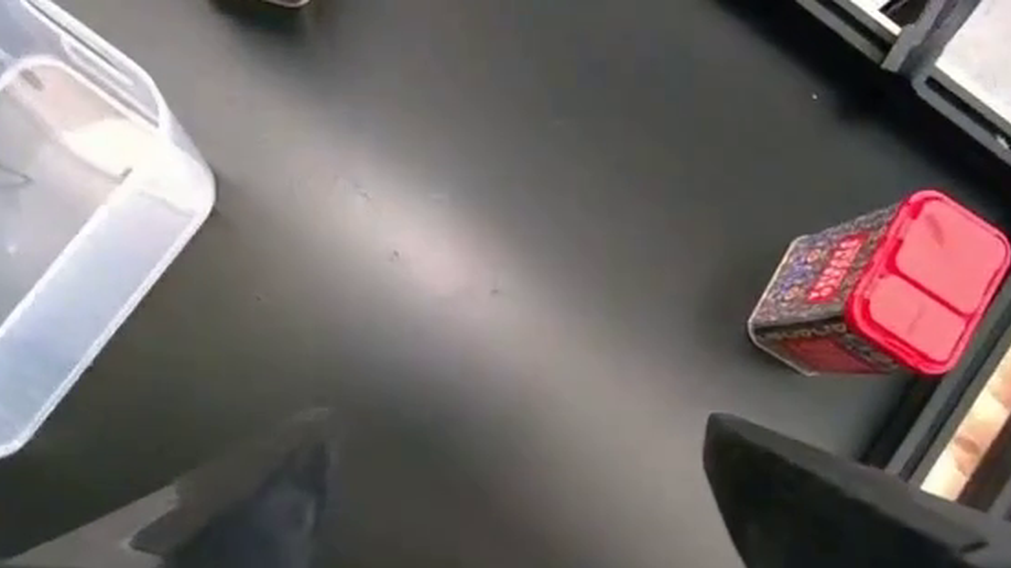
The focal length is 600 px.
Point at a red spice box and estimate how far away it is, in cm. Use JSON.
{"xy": [876, 295], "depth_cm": 23.9}
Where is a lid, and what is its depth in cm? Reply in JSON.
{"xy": [925, 290], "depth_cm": 23.8}
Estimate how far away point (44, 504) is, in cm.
27.7
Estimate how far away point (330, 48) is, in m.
0.307
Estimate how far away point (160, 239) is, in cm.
26.5
